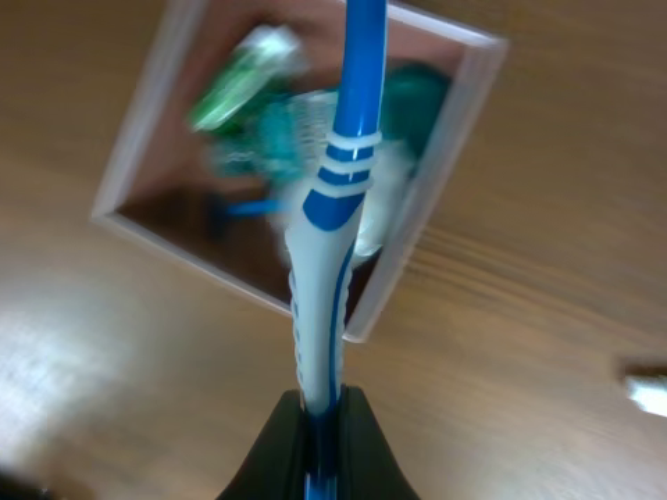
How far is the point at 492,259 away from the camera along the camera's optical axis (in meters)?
0.34

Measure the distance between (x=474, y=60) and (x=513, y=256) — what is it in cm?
15.1

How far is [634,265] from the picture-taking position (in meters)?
0.33

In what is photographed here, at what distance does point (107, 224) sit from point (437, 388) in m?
0.32

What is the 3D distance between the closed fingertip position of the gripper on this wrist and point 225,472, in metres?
0.34

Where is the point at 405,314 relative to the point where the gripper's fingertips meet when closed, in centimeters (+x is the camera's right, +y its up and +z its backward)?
(6.1, -1.6, -26.1)

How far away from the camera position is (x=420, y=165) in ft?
1.05

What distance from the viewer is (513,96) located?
1.121ft

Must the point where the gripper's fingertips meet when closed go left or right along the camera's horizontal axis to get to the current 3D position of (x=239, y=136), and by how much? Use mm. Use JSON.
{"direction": "left", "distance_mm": 68}

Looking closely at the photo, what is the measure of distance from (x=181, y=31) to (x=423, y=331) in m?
0.28

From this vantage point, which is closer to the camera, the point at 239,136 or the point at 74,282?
the point at 239,136

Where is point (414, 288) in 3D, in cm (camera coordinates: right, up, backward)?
(6.3, -3.0, -35.4)

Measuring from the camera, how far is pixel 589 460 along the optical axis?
332 mm

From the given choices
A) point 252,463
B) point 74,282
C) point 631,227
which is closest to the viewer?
point 252,463

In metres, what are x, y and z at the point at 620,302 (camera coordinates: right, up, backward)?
(0.203, -0.037, -0.329)

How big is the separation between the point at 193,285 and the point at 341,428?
33.5 cm

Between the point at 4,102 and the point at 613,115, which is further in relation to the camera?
the point at 4,102

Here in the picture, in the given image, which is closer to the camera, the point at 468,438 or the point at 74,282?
the point at 468,438

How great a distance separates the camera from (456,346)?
0.35 m

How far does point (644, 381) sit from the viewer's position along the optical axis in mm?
326

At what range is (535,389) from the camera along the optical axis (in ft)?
1.11

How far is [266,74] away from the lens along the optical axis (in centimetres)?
32.6

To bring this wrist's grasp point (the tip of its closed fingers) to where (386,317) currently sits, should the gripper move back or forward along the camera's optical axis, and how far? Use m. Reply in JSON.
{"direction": "forward", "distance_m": 0.263}

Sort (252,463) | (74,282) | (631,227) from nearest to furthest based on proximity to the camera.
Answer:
(252,463)
(631,227)
(74,282)

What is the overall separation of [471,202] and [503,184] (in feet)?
0.09

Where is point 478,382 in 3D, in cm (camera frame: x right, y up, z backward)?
(10.9, -10.0, -34.6)

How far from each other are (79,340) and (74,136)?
0.19 metres
